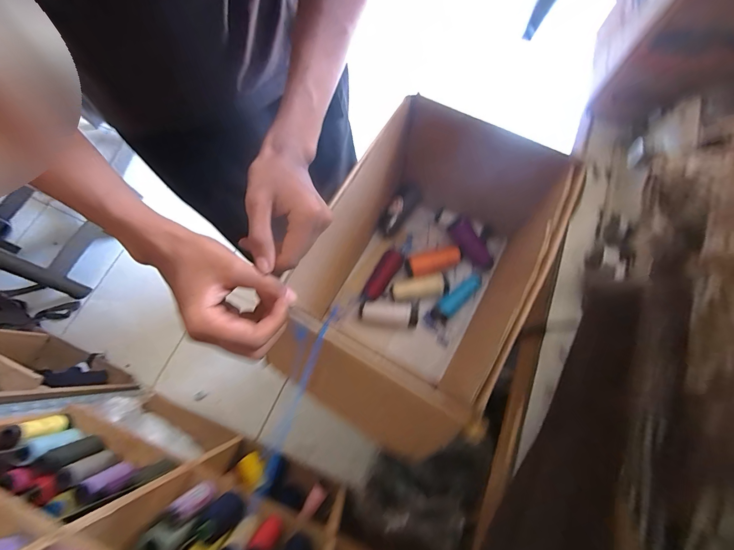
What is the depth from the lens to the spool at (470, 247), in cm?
64.6
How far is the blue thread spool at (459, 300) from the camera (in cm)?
64.2
